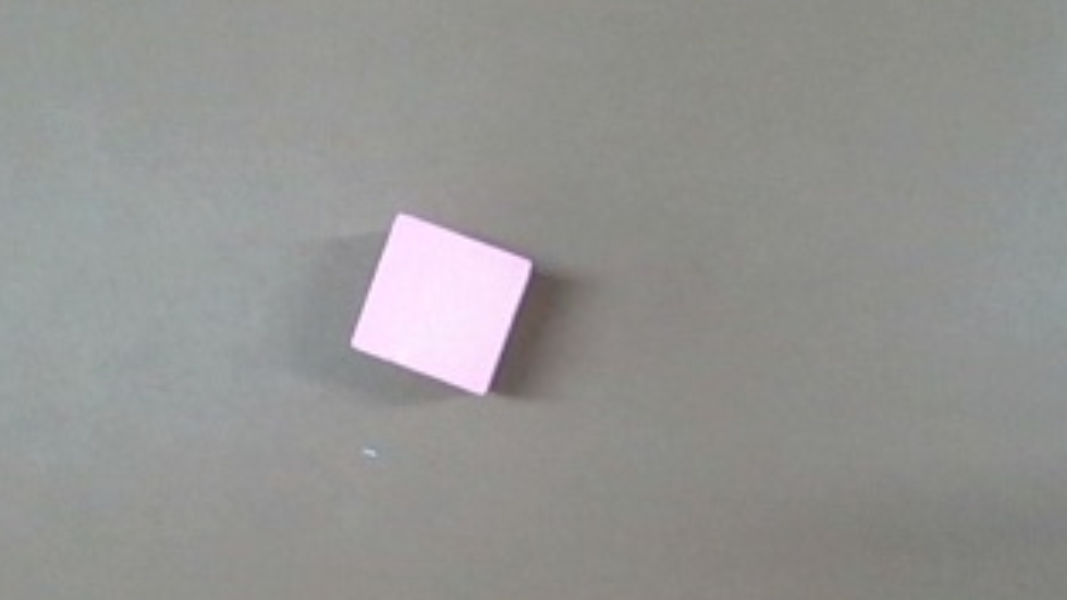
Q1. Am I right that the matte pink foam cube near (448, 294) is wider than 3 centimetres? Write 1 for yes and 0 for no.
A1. 1

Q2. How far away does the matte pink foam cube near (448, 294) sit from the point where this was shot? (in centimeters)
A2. 55.2

